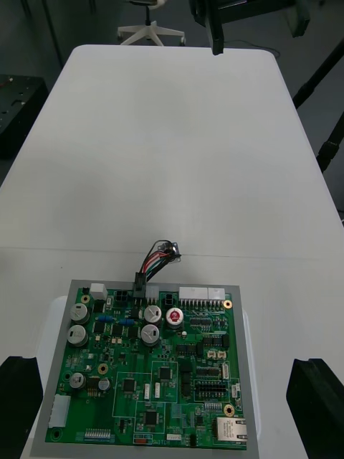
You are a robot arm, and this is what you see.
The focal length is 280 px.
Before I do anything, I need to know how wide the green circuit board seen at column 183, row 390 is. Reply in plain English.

From the image, the width of the green circuit board seen at column 183, row 390 is estimated at 17.3 cm.

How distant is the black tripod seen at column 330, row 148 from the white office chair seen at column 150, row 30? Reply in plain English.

The distance from the white office chair seen at column 150, row 30 to the black tripod seen at column 330, row 148 is 246.7 cm.

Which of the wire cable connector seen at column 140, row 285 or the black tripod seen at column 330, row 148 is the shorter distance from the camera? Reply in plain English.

Looking at the wire cable connector seen at column 140, row 285 and the black tripod seen at column 330, row 148, the camera sits closer to the wire cable connector.

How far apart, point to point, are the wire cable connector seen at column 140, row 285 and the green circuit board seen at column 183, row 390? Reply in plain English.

Taking depth into account, the wire cable connector seen at column 140, row 285 and the green circuit board seen at column 183, row 390 are 11.1 cm apart.

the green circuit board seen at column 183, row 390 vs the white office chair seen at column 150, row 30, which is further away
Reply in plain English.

Measured from the camera, the farther of the green circuit board seen at column 183, row 390 and the white office chair seen at column 150, row 30 is the white office chair.

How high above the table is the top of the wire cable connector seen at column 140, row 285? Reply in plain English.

The top of the wire cable connector seen at column 140, row 285 is 17.3 cm above the table.

